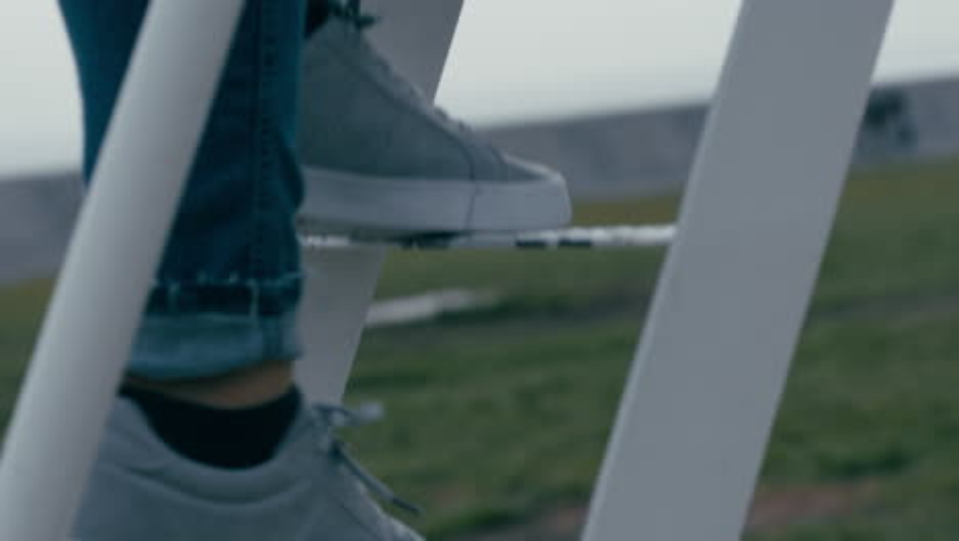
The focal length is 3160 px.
How much distance lies between the shoe sole at <429, 203> and the ladder step at <507, 240>, point to point in metres?
approx. 0.05 m
